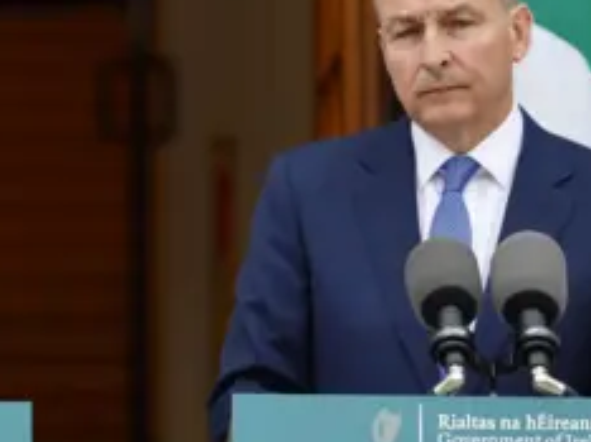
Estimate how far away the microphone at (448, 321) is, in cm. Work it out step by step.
Edges: (425, 240), (463, 387)
Real size across the view ≈ 19.9 cm
Size in the image = √((463 − 425)² + (387 − 240)²) = 152 px
Focal length ≈ 7160 px
Depth = focal length × real size / size in the image = 7160 × 19.9 / 152 = 937.4 cm
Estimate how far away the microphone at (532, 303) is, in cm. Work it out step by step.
Edges: (526, 230), (536, 393)
Real size across the view ≈ 21.4 cm
Size in the image = √((536 − 526)² + (393 − 230)²) = 163 px
Depth = focal length × real size / size in the image = 7160 × 21.4 / 163 = 940.0 cm
